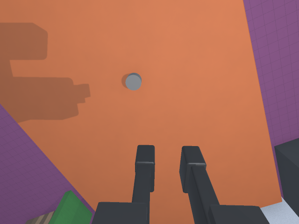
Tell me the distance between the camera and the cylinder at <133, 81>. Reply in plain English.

The camera sees the cylinder at <133, 81> at a depth of 31.9 cm.

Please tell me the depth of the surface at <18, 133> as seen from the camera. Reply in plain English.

The surface at <18, 133> appears at a camera distance of 117.5 cm.

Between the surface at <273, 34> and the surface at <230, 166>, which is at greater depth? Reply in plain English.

Of the surface at <273, 34> and the surface at <230, 166>, the one sitting further away is the surface at <273, 34>.

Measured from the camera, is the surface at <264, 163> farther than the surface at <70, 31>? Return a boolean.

True

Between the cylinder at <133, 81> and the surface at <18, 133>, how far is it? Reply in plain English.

The surface at <18, 133> and the cylinder at <133, 81> sit about 125.1 cm from each other.

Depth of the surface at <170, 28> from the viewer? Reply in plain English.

The camera sees the surface at <170, 28> at a depth of 30.2 cm.

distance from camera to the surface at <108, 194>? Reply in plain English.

As far as I can tell, the surface at <108, 194> is 47.0 cm from the camera.

